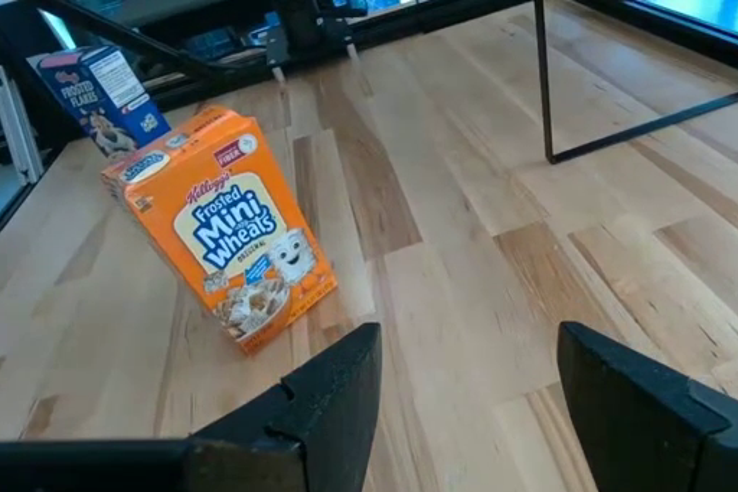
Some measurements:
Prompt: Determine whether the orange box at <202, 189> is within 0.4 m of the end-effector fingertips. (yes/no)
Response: yes

